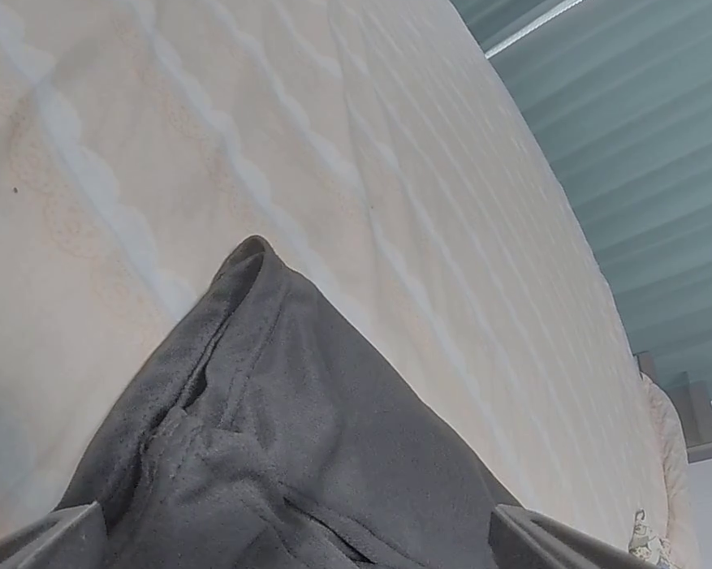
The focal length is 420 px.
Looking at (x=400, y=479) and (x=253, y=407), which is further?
(x=400, y=479)

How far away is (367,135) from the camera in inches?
12.59

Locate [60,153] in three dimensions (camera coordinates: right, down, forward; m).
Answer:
(-0.107, -0.051, 0.129)

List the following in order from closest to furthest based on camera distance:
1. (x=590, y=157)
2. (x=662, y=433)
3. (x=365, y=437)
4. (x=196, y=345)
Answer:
(x=196, y=345) → (x=365, y=437) → (x=662, y=433) → (x=590, y=157)

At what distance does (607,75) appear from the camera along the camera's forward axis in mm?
1288

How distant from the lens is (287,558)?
0.131 m

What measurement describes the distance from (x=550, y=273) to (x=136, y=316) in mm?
645

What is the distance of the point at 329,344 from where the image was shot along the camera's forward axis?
182 millimetres

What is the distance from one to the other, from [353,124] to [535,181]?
2.260 ft

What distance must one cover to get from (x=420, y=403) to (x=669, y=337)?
2.034 metres

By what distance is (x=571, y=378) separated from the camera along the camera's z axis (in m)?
0.549

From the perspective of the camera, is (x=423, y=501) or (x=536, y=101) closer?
(x=423, y=501)

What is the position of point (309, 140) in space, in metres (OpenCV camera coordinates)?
(-0.027, -0.090, 0.256)

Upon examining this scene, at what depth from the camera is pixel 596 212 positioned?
1554mm

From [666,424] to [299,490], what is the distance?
1.677 m

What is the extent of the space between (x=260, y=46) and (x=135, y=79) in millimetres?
118

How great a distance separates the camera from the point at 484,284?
15.52 inches

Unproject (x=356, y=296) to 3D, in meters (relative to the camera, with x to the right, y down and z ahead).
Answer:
(0.000, 0.007, 0.231)

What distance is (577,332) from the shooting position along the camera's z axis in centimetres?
67.5

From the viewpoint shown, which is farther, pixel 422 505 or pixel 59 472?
pixel 422 505

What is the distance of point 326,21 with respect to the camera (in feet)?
1.180

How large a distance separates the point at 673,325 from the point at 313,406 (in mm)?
2069

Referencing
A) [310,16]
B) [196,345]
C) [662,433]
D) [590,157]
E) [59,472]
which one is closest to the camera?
[59,472]
